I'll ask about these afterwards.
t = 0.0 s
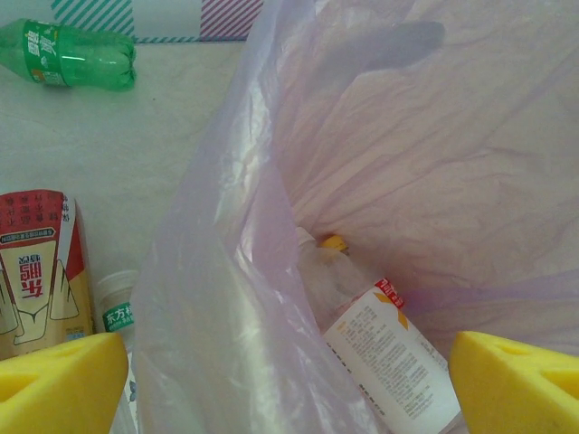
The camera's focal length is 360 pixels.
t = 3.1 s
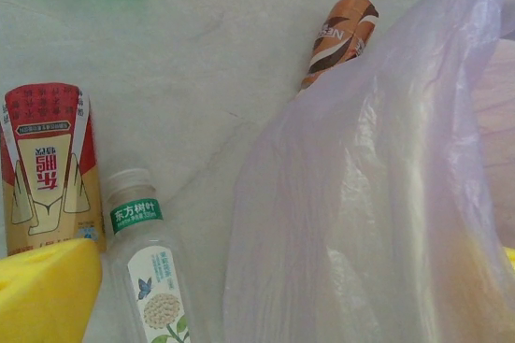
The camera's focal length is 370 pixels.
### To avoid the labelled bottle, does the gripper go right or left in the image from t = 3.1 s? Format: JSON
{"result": "right"}

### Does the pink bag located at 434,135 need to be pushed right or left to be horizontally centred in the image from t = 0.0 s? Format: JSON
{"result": "left"}

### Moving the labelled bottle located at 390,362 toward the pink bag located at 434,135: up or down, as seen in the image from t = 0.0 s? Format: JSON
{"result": "up"}

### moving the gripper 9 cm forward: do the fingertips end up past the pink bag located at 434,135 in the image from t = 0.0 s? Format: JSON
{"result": false}

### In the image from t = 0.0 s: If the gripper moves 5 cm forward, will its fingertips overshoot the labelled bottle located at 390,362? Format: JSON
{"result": false}

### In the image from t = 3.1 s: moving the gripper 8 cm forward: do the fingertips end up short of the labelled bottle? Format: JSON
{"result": true}

